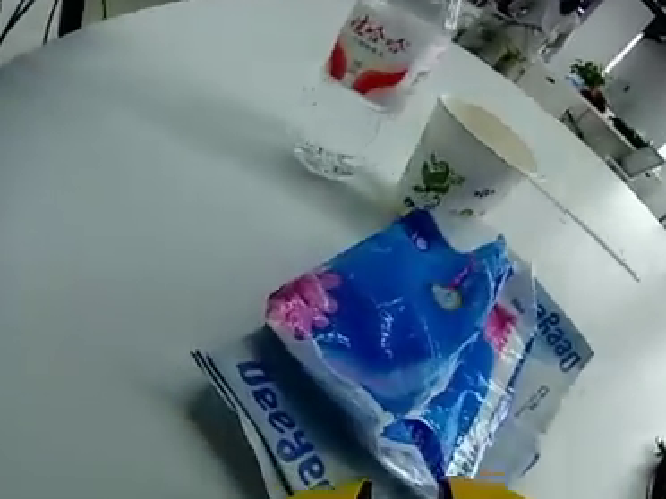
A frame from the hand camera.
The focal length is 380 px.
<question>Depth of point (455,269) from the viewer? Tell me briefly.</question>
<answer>About 18.7cm from the camera.</answer>
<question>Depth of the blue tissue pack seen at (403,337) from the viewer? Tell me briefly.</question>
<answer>About 13.9cm from the camera.</answer>
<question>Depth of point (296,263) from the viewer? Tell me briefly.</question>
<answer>About 19.2cm from the camera.</answer>
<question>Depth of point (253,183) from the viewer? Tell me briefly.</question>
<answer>About 21.8cm from the camera.</answer>
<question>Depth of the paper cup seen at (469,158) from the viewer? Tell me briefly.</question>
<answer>About 19.1cm from the camera.</answer>
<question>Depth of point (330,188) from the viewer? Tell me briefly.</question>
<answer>About 24.1cm from the camera.</answer>
